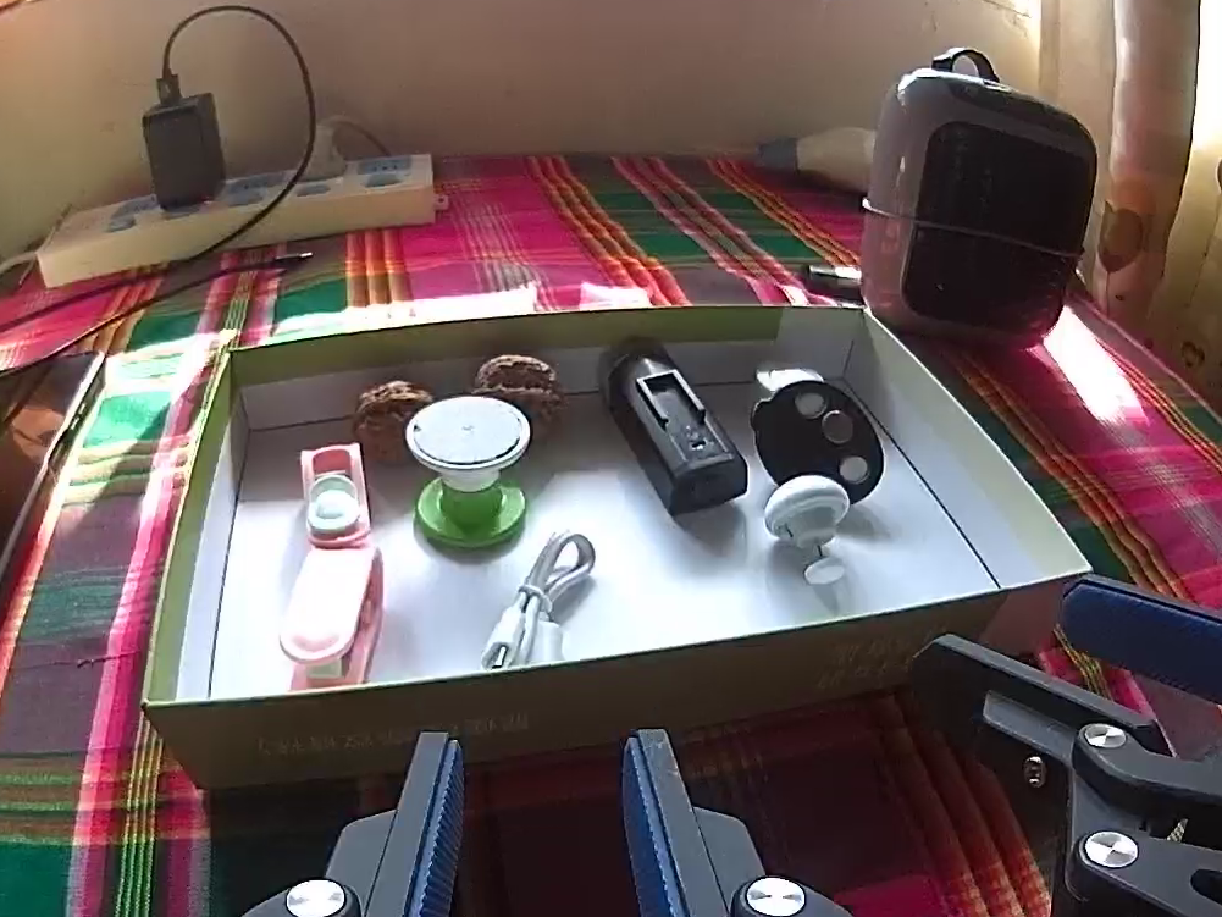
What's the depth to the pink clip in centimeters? In this image, the depth of the pink clip is roughly 16.8cm.
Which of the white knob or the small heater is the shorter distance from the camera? Depth-wise, of the white knob and the small heater, the nearer is the white knob.
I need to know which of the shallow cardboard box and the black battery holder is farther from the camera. Of the two, the shallow cardboard box and the black battery holder, the farther is the black battery holder.
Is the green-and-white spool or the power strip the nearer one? Between the green-and-white spool and the power strip, the one that comes first in depth is the green-and-white spool.
